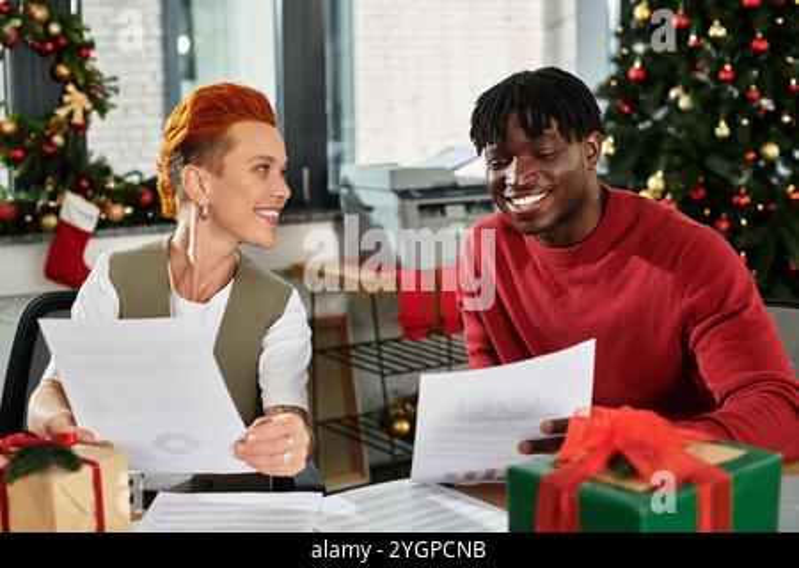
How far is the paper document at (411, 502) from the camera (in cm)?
142.9
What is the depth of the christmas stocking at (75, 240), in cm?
359.6
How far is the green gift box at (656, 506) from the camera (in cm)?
108.6
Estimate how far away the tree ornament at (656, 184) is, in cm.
405.1
